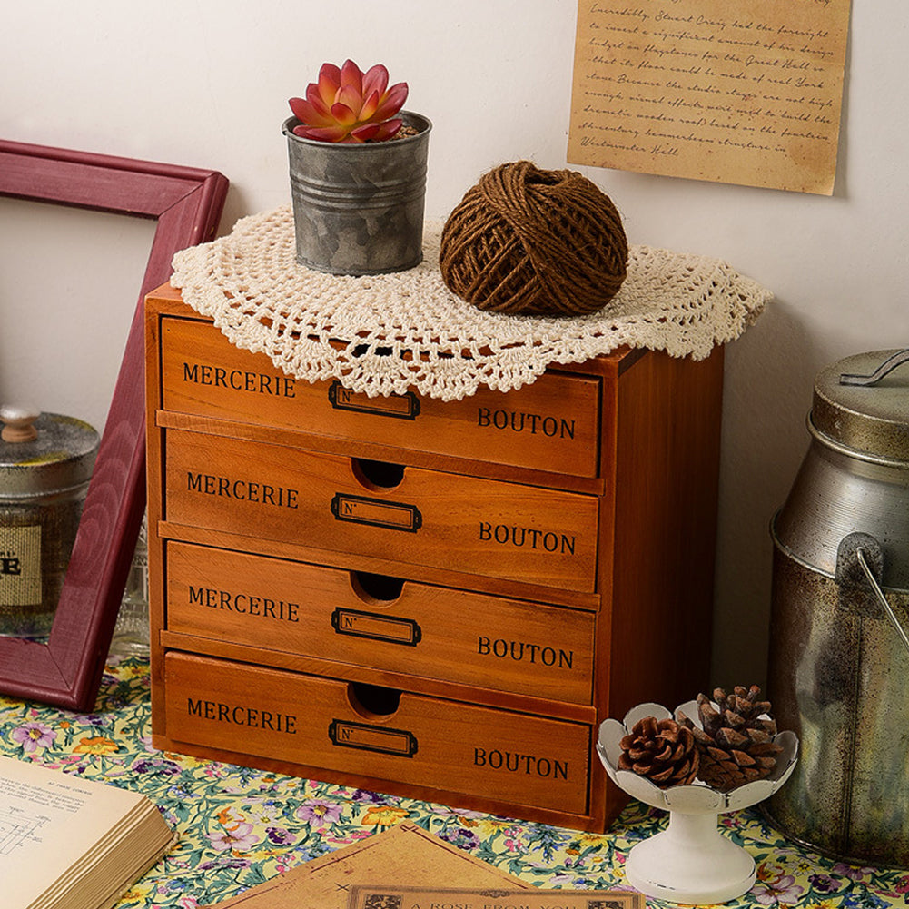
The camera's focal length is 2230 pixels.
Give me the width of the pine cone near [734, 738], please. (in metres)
0.047 m
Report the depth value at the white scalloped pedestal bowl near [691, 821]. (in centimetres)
106.8 cm
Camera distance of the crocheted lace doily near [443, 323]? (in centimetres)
105.9 cm
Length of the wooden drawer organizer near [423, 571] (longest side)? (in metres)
0.280 m
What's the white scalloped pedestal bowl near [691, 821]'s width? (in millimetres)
90 mm
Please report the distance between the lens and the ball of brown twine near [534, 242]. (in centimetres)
104.0 cm
